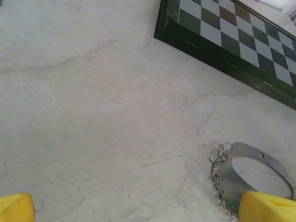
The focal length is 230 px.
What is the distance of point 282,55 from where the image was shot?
0.454 metres

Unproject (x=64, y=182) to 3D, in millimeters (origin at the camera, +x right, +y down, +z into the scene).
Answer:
(-76, 65, 202)

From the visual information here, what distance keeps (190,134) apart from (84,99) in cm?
14.2

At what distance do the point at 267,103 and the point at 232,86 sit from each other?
84 millimetres

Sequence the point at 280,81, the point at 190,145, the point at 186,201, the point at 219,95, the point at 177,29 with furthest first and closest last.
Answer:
the point at 280,81 → the point at 219,95 → the point at 177,29 → the point at 190,145 → the point at 186,201

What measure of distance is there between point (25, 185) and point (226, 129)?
271mm

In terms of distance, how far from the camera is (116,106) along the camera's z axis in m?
0.268

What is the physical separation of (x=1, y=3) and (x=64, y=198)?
0.784 ft

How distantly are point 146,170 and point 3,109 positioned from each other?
157mm

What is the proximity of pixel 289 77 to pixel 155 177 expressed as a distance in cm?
33.1

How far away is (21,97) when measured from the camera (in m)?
0.220

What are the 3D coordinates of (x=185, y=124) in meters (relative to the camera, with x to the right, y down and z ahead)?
(0.050, 0.018, 0.306)

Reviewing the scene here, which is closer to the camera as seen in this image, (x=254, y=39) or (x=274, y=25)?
(x=254, y=39)

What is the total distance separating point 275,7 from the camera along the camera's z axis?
2.347 feet

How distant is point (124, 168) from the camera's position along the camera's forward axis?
0.236m

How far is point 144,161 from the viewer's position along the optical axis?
251 mm

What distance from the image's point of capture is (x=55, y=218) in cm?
18.5

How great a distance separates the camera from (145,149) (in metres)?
0.259

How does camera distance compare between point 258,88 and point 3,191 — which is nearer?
point 3,191

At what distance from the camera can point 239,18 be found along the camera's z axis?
445 mm

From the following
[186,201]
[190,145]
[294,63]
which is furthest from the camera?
[294,63]

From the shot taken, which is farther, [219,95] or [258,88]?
[258,88]

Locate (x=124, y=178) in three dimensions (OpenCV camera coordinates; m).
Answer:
(-0.024, 0.070, 0.231)
